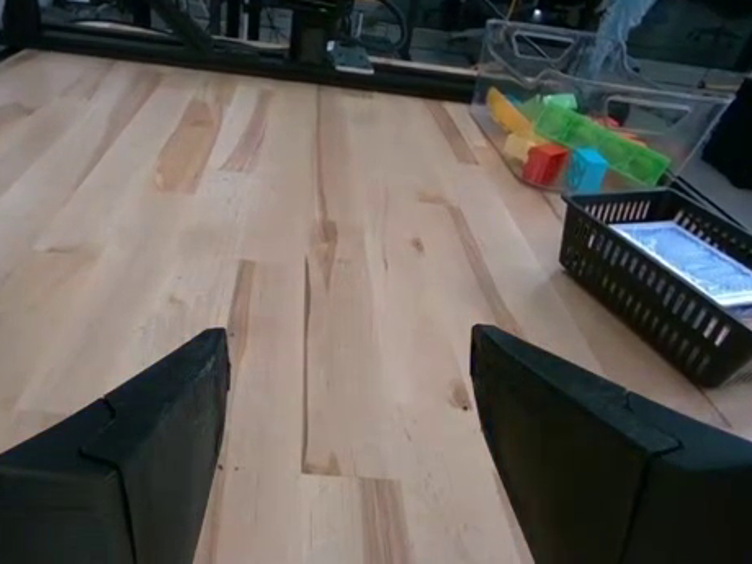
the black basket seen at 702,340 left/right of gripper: Right
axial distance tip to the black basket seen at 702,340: 171 mm
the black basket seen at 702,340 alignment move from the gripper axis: Right: 214 mm; down: 92 mm
